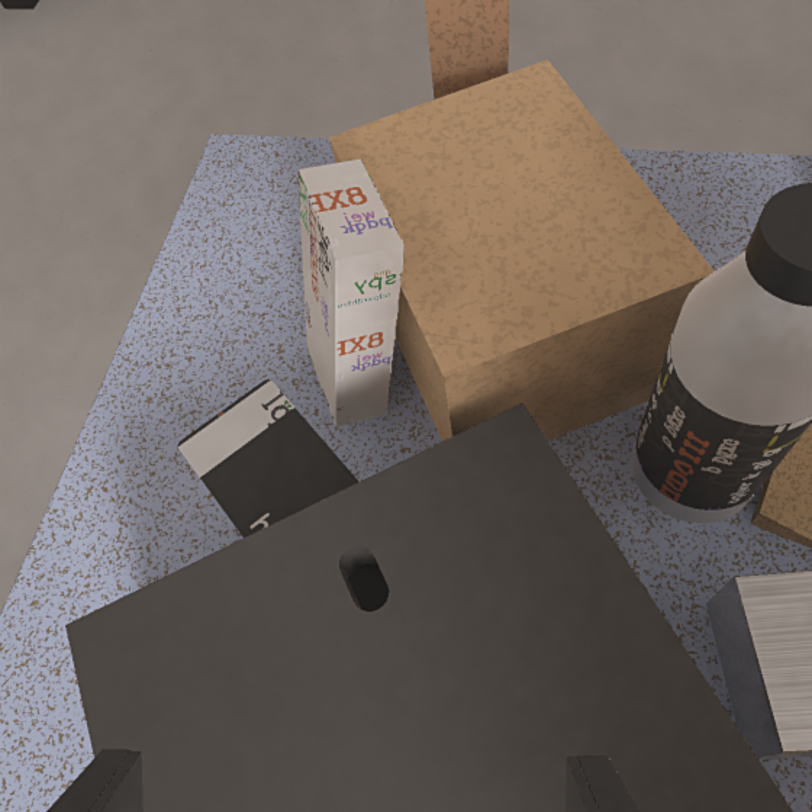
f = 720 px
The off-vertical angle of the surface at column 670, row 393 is 0 degrees.
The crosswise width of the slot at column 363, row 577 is 1.2 centimetres.
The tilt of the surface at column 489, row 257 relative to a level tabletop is 0 degrees.
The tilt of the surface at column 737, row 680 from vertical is 0 degrees.
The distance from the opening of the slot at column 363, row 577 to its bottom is 2.1 centimetres.
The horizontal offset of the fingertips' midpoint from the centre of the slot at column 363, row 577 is 6.3 centimetres.
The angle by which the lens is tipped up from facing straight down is 30 degrees.
